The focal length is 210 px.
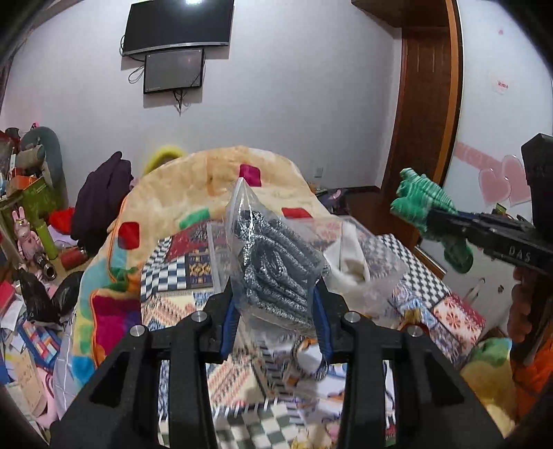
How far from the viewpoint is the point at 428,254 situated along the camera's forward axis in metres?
1.197

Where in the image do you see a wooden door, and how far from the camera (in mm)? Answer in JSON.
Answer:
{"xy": [425, 104], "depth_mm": 1421}

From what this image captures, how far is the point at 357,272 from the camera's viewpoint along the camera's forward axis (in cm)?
27.5

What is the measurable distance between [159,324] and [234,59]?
5.147 feet

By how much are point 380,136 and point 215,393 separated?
8.029 feet

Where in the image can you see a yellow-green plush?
[491, 363]

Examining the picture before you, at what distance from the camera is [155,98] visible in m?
1.073

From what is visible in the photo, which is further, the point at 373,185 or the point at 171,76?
the point at 373,185

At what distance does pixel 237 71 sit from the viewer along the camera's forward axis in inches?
47.03

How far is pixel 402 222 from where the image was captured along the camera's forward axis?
70.66 inches

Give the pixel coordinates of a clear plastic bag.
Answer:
(277, 263)

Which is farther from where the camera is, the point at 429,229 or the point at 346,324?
the point at 429,229

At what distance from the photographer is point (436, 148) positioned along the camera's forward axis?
1.448 meters

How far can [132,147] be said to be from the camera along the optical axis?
3.840 feet

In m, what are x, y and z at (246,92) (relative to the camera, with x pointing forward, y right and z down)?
(1.303, -0.219, -0.937)

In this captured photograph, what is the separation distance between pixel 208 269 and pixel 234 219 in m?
0.244

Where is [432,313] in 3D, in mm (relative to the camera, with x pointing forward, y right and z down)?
(270, 270, 157)

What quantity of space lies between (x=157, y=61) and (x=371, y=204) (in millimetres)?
2263

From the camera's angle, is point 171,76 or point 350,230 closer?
point 350,230

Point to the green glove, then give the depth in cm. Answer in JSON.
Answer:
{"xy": [420, 204], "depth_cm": 16.1}

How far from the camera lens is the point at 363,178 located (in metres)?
2.191
